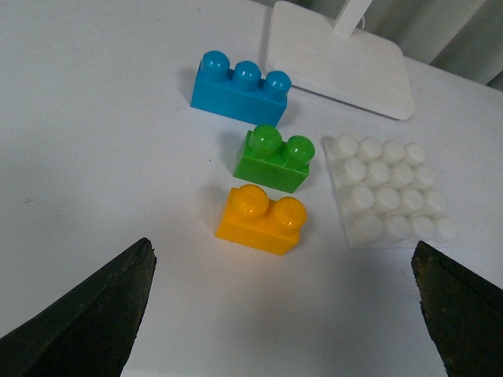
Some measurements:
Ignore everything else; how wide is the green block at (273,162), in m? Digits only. 0.064
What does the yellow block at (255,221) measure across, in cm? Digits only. 6.0
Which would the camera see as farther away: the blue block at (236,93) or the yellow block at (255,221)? blue block
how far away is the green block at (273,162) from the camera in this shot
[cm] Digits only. 28.0
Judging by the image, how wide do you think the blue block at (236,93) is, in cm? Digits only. 6.0
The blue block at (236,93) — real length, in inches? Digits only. 3.7
